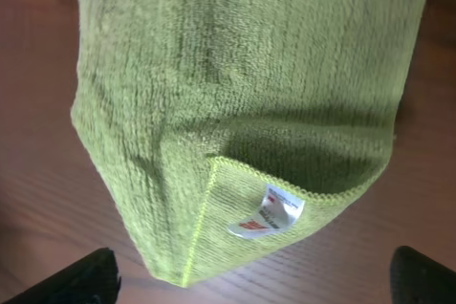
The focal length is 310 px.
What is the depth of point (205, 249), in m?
0.192
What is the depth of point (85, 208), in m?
0.240
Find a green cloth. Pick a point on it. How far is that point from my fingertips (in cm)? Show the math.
Where the fingertips would meet: at (248, 271), depth ≈ 9.5 cm
Green cloth: at (243, 77), depth ≈ 17.2 cm
Forward = object depth − fingertip depth = 17.2 − 9.5 = 7.7 cm
Right of the fingertips ≈ -0.3 cm
Down from the fingertips ≈ -7.9 cm
Total distance = √(forward² + right² + down²) = √(7.7² + (-0.3)² + (-7.9)²) = 11.0 cm
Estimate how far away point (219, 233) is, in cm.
18.4
